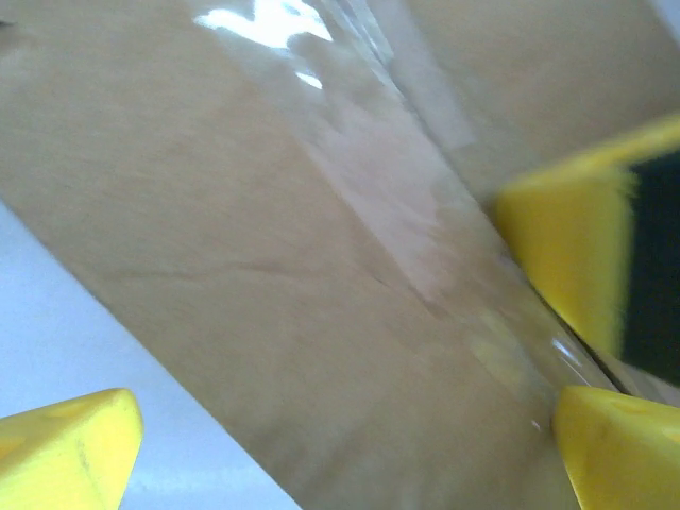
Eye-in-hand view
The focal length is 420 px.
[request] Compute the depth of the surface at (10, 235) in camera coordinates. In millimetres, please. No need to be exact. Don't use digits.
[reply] Two hundred millimetres
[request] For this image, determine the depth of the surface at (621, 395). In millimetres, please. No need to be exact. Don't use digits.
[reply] Eighty-three millimetres
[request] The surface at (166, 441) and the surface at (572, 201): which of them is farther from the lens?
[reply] The surface at (166, 441)
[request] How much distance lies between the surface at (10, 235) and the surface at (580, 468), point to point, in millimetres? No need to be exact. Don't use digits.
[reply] Two hundred forty-five millimetres
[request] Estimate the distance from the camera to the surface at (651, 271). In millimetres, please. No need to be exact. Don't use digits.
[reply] Seventy-one millimetres
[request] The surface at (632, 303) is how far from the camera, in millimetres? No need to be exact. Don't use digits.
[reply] Seventy-four millimetres
